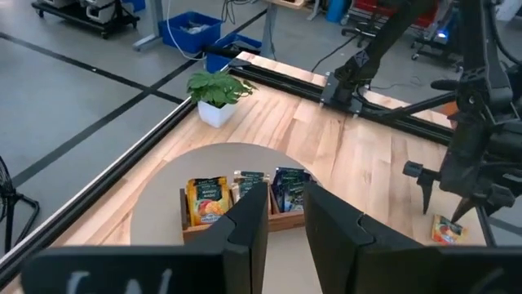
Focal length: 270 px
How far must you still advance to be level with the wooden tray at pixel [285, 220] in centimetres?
About 29.6 cm.

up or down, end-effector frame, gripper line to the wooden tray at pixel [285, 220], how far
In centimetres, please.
Down 22.0 cm.

